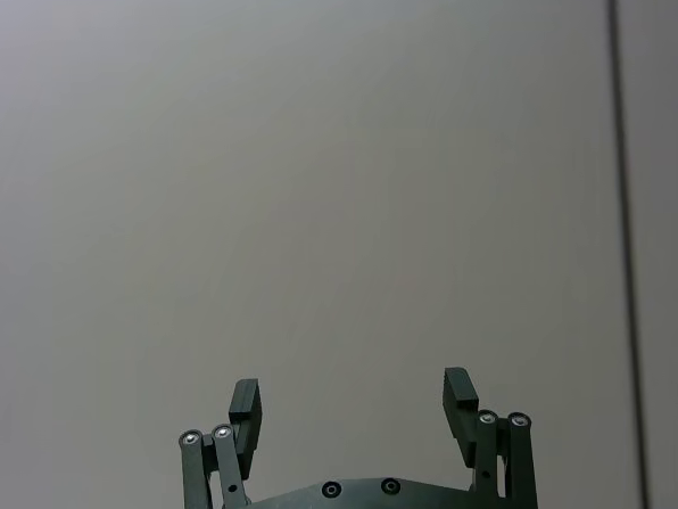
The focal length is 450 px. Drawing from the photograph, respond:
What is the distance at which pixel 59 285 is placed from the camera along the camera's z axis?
0.37 m

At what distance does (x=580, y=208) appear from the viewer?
0.830 feet

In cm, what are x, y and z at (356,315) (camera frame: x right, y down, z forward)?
(1.1, 4.0, 28.9)

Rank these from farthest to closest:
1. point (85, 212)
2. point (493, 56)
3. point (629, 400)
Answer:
point (85, 212) > point (493, 56) > point (629, 400)

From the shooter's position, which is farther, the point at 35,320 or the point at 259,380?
the point at 35,320

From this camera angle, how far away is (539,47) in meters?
0.27

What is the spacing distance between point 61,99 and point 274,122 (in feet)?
0.67

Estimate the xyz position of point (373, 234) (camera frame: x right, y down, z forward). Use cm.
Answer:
(2.2, -1.3, 28.9)

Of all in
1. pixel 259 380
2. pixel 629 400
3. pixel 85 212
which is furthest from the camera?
pixel 85 212

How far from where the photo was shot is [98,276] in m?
0.35

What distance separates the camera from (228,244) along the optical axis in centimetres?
32.1

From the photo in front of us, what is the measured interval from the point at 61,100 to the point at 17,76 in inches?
2.32

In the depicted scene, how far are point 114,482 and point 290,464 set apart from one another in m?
0.15

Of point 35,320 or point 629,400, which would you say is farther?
point 35,320

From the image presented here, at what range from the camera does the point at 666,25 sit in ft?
0.80

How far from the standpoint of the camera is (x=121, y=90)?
360 mm

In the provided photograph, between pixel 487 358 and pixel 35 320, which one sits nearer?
pixel 487 358

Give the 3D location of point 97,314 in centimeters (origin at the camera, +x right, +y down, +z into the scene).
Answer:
(-19.1, 4.8, 35.2)

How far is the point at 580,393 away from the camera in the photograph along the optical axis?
0.25 m

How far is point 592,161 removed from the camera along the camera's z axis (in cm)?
25.3

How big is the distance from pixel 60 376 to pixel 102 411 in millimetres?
50

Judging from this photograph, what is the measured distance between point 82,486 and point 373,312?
0.890 feet

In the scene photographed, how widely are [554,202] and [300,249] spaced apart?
6.29 inches
